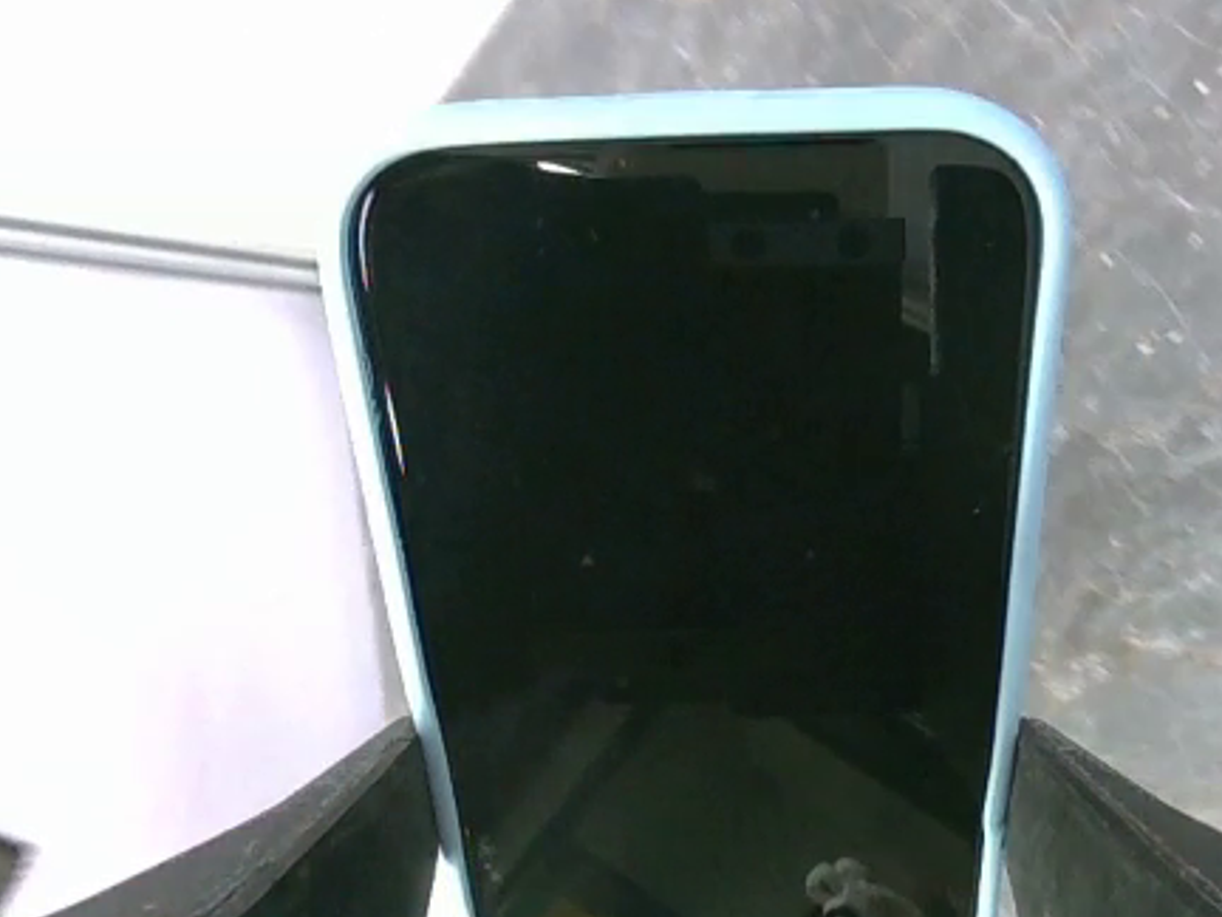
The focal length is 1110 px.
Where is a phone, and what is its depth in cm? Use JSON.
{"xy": [700, 360], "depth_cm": 11.6}
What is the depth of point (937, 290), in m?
0.114
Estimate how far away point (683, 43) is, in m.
0.522
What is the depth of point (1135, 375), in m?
0.348
